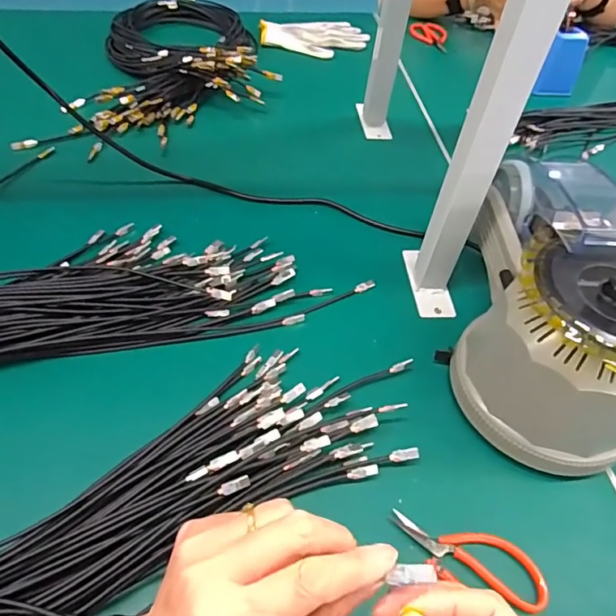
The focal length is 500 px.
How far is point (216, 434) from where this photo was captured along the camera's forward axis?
399 mm

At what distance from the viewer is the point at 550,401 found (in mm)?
380

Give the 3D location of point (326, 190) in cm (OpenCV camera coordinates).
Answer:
(2.7, -17.4, 73.3)

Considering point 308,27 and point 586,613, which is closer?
point 586,613

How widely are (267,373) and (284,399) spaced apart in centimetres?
3.7

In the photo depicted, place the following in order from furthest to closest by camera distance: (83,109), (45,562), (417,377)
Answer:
(83,109) → (417,377) → (45,562)

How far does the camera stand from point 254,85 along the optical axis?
768 mm

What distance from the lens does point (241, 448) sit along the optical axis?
1.283 ft

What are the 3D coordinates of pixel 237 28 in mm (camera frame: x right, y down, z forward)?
(-129, -506, 899)

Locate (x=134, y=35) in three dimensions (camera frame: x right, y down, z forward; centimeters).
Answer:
(-30.6, -48.0, 87.0)

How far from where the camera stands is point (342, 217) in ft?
2.062

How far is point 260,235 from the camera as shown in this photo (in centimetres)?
58.0

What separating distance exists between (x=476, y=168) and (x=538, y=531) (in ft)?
0.979

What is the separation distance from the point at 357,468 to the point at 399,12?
561mm

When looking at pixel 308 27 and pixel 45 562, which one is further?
pixel 308 27

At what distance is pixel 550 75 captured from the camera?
84.3 centimetres

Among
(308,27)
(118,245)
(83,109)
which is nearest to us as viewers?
(118,245)

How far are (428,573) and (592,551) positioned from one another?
0.246 m

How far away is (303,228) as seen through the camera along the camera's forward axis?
23.62 inches

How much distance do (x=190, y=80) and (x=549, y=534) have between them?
761 mm

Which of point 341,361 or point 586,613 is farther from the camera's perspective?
point 341,361

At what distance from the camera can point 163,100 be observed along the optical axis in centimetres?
74.8

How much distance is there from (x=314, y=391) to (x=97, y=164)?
1.459 feet
